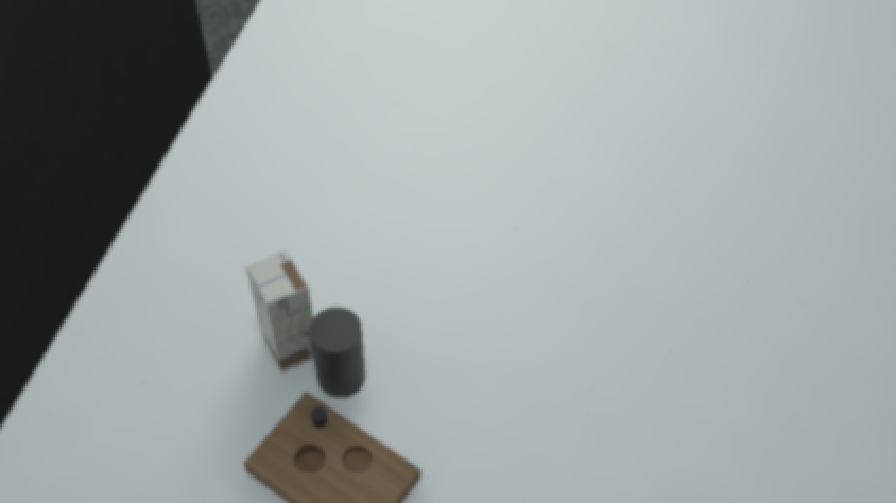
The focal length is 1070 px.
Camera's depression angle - 55 degrees
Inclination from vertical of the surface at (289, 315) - 0 degrees
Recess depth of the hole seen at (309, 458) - 1.1 cm
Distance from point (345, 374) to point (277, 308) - 6.2 cm
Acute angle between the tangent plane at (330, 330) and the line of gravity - 90 degrees
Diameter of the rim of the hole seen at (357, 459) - 1.8 cm
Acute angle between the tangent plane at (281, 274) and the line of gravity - 90 degrees
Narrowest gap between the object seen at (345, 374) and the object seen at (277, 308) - 0.5 cm
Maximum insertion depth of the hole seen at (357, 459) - 0.7 cm
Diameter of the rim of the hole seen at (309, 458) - 1.9 cm
